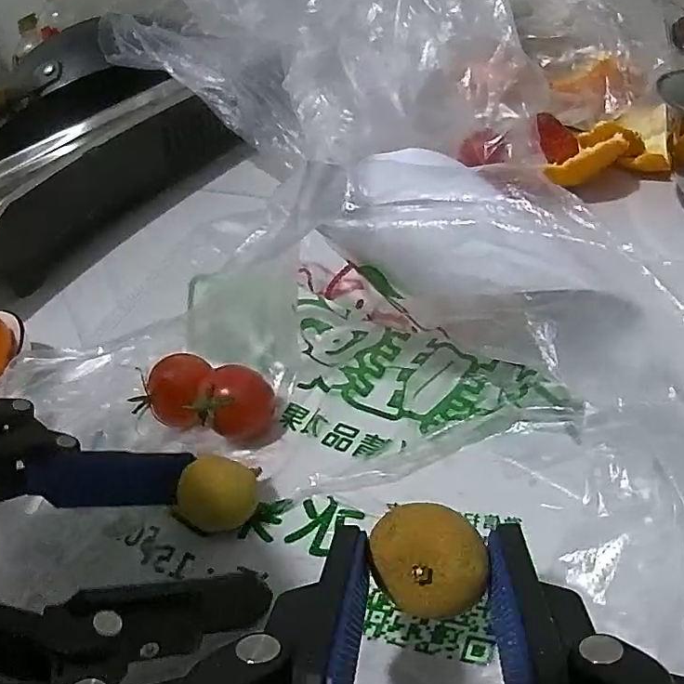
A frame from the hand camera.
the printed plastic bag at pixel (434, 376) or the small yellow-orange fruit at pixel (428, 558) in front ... small yellow-orange fruit
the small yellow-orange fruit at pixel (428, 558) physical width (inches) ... 0.9
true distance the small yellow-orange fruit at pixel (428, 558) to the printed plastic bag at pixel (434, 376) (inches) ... 4.1
